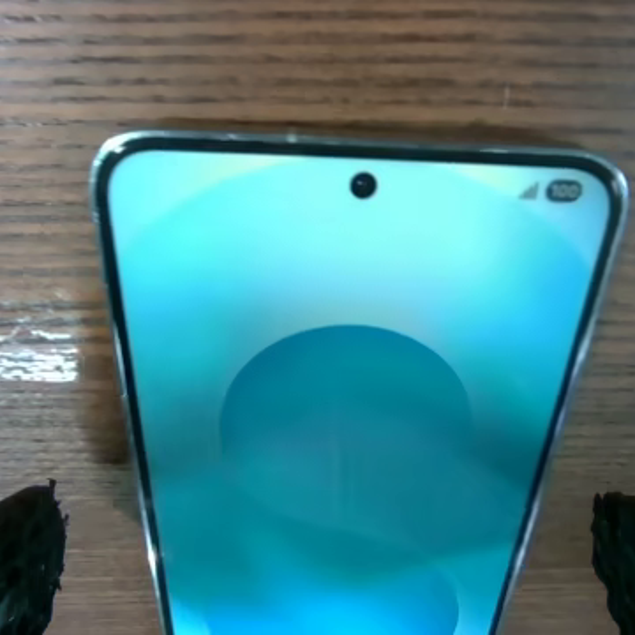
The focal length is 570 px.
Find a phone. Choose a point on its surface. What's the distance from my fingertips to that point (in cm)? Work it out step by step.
Where the fingertips would meet: pixel (334, 521), depth: about 9.5 cm
Phone: pixel (357, 281), depth: about 8.4 cm
Ahead = object depth - fingertip depth = 8.4 - 9.5 = -1.1 cm
Right of the fingertips: about 0.3 cm
Down from the fingertips: about -3.9 cm
Total distance = sqrt(ahead^2 + right^2 + down^2) = sqrt((-1.1)^2 + 0.3^2 + (-3.9)^2) = 4.1 cm
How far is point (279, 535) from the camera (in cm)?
10.8
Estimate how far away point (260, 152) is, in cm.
7.6
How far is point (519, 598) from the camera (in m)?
0.132
